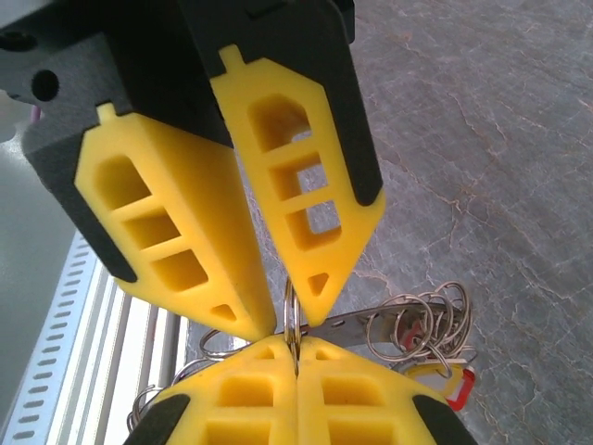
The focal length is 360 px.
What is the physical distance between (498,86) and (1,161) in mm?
666

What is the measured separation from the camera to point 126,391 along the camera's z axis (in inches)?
11.19

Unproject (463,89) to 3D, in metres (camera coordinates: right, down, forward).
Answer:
(0.176, -0.140, 0.387)

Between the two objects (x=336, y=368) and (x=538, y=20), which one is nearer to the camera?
(x=336, y=368)

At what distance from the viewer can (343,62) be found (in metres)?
0.067

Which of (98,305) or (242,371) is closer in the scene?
(242,371)

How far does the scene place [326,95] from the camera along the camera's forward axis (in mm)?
69

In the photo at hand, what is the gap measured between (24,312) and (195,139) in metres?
0.373

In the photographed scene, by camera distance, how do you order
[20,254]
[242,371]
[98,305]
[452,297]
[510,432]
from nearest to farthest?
[242,371] → [510,432] → [452,297] → [98,305] → [20,254]

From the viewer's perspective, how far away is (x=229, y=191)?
107mm

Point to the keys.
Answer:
(443,378)

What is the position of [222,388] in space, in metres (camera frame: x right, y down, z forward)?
(-0.015, 0.032, 0.069)

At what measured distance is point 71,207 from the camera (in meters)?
0.079

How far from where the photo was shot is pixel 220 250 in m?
0.086

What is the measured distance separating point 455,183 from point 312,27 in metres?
0.291

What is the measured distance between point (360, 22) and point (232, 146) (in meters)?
0.476

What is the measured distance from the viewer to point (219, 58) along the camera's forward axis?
0.067 m

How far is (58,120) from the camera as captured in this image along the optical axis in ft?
0.240
